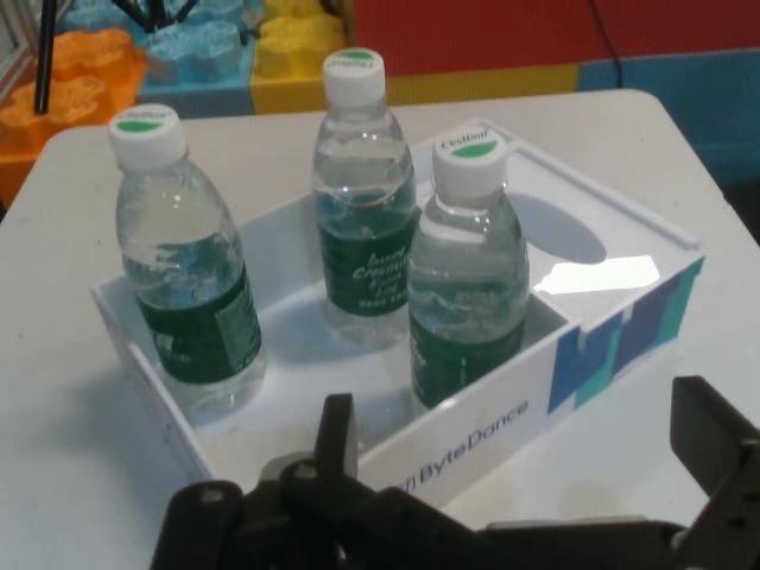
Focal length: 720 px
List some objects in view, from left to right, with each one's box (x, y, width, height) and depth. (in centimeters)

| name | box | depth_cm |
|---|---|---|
| orange toy block | [0, 30, 146, 178] | 94.9 |
| white box tray | [93, 120, 609, 386] | 40.7 |
| plastic water bottle | [109, 104, 157, 308] | 35.4 |
| blue toy block | [138, 20, 117, 99] | 95.0 |
| yellow toy block | [251, 13, 93, 101] | 95.1 |
| plastic water bottle | [312, 49, 104, 298] | 39.1 |
| yellow toy block | [387, 64, 191, 42] | 99.1 |
| plastic water bottle | [408, 127, 120, 281] | 32.6 |

